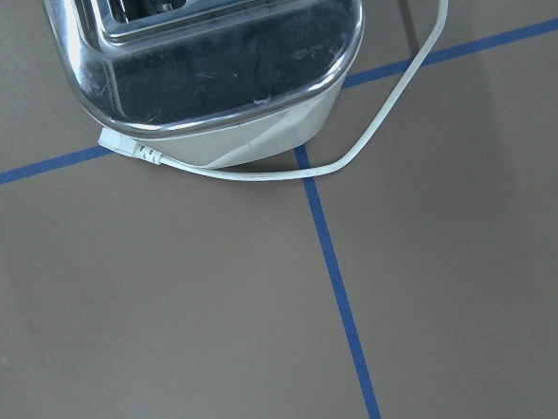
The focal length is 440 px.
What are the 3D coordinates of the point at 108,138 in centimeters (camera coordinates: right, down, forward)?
(-14.3, -5.9, 37.0)

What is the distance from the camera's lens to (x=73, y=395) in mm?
395

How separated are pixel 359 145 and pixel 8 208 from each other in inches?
12.59

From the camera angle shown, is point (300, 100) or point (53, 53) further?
point (53, 53)

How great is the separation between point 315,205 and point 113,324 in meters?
0.21

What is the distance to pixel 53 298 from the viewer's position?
396 mm

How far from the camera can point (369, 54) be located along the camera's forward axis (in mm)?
393

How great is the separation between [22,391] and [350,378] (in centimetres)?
29.4

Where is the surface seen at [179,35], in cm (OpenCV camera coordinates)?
(-4.7, -8.3, 20.9)

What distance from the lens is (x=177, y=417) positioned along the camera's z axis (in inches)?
15.50

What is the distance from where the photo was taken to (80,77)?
0.698 feet

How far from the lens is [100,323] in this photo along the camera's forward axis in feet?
1.30

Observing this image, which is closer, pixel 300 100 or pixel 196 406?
pixel 300 100

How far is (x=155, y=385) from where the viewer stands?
39.4cm

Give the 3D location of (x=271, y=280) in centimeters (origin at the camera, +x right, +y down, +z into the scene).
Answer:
(-0.7, 6.3, 39.4)

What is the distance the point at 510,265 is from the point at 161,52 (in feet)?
1.12

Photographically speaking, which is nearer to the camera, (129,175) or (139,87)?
(139,87)

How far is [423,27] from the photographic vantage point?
1.289 ft

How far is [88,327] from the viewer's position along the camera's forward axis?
0.40 meters

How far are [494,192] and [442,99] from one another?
0.10 m

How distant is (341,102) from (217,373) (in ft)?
0.87
